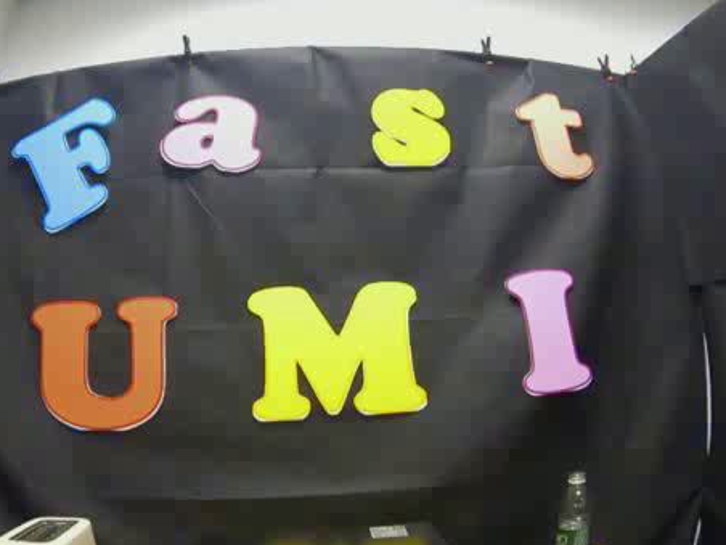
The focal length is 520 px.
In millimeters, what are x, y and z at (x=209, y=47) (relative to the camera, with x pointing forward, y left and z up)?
(1158, 363, 668)

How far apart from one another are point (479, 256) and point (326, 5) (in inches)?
48.98

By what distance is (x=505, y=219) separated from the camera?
1.061m

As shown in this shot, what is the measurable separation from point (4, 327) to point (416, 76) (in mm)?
1120

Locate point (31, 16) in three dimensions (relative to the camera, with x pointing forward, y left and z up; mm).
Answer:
(1545, 1284, 1283)

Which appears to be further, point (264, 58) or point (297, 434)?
point (264, 58)

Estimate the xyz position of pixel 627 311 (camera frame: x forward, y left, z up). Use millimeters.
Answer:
(1007, -575, -74)

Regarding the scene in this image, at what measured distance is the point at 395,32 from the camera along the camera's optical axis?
1.292 meters

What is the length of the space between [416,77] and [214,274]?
28.31 inches

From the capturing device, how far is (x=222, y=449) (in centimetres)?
83.9

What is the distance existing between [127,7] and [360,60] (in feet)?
3.701

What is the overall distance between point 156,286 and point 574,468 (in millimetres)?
922

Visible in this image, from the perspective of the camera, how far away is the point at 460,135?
1.127m

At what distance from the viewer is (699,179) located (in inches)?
40.92

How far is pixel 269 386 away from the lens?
88.9cm

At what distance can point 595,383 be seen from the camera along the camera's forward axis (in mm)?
966

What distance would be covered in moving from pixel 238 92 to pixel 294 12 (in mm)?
785

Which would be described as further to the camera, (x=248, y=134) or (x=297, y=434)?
(x=248, y=134)

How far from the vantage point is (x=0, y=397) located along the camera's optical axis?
786 mm

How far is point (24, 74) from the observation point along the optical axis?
3.451 ft

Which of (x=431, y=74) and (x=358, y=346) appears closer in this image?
(x=358, y=346)
